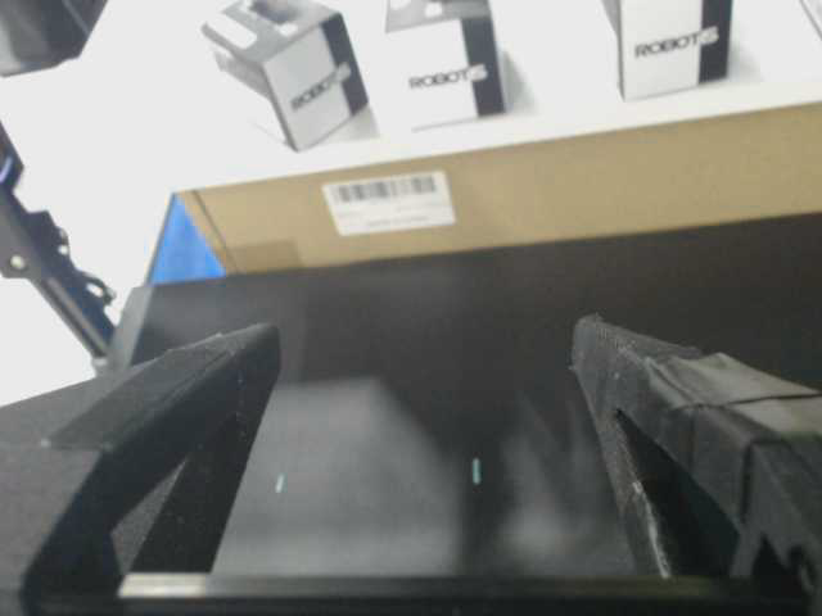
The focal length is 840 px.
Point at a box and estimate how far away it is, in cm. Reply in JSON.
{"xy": [287, 48], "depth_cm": 37.5}
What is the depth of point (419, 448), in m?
0.412
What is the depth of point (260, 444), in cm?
43.3
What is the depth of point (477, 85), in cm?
38.1
